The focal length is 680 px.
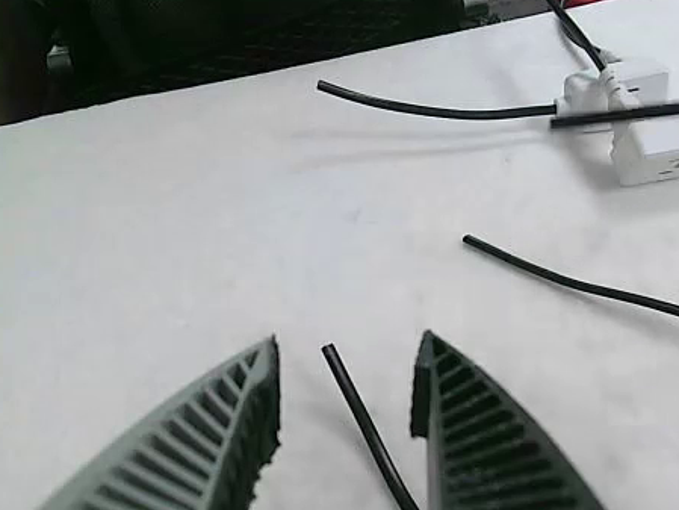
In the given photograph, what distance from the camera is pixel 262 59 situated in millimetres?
725

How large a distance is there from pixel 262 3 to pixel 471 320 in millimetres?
500

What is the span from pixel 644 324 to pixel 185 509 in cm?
23.5

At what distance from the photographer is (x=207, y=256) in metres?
0.336

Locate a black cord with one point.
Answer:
(372, 444)

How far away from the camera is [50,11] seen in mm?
723

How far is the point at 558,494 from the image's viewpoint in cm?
9.1

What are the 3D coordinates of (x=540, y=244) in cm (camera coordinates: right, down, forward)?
(9.1, -0.5, 31.3)

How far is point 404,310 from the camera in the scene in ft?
0.967

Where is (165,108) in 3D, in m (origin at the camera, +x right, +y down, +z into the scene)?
(-0.115, -0.097, 0.446)

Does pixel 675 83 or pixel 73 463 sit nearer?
pixel 73 463

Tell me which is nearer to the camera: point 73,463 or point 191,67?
point 73,463

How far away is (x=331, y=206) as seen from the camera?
0.352 metres

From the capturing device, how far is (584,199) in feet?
1.086

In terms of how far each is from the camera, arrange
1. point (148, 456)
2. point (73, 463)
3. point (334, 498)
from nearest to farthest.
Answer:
point (148, 456), point (334, 498), point (73, 463)

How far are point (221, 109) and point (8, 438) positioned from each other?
0.784ft

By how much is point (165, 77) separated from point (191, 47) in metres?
0.054

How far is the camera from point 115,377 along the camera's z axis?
289mm
